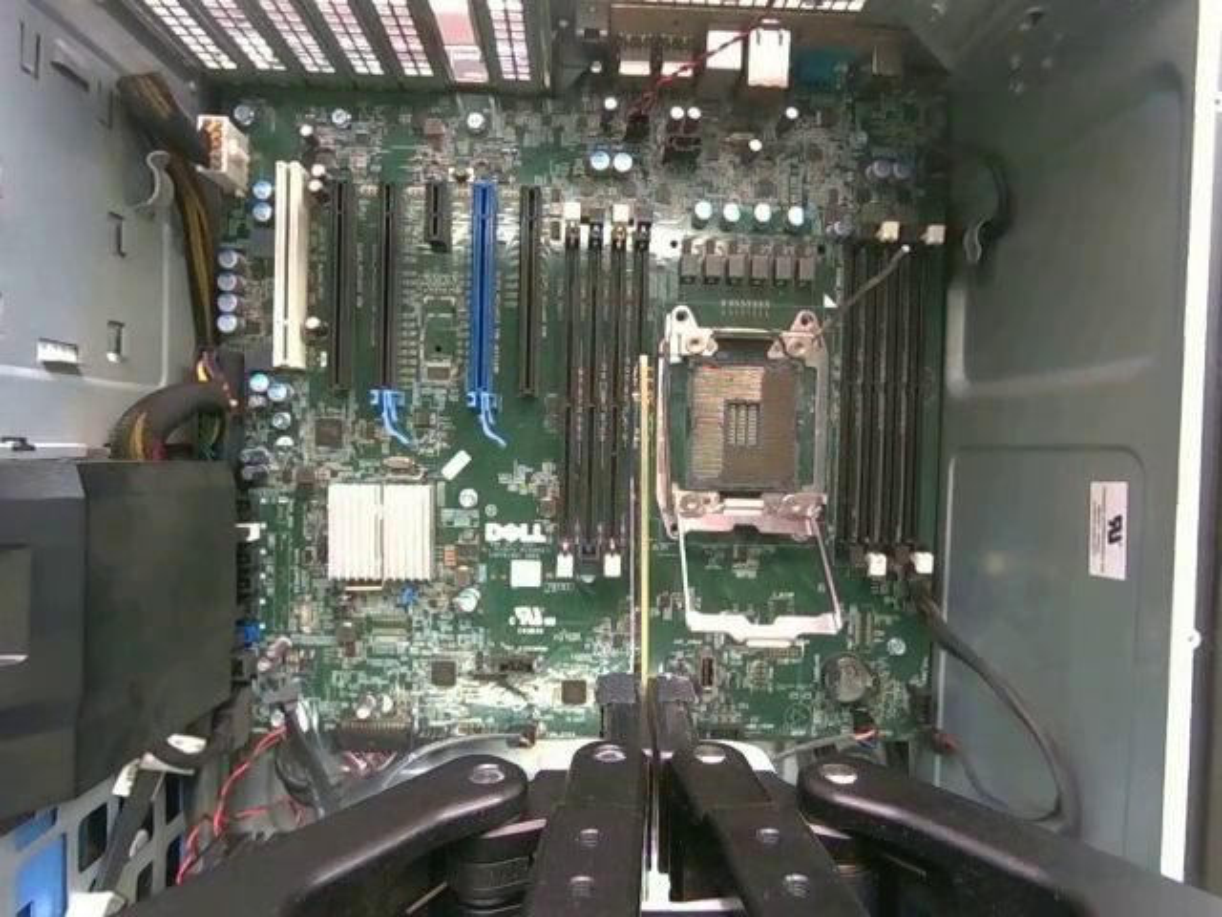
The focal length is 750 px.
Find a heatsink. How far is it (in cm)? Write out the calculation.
Pixel: (379, 524)
Edge pixels: (329, 533), (434, 533)
Span in pixels = 434 - 329 = 105 px
True span ≈ 4.6 cm
Distance = focal length × true span / span in pixels = 750 × 4.6 / 105 = 32.9 cm
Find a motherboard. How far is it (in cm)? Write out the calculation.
Pixel: (592, 352)
Edge pixels: (245, 421), (938, 405)
Span in pixels = √((938 - 245)² + (421 - 405)²) = 693 px
True span ≈ 31.1 cm
Distance = focal length × true span / span in pixels = 750 × 31.1 / 693 = 33.7 cm
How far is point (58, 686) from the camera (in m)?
0.212
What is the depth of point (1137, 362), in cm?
22.6
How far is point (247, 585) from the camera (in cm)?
33.0
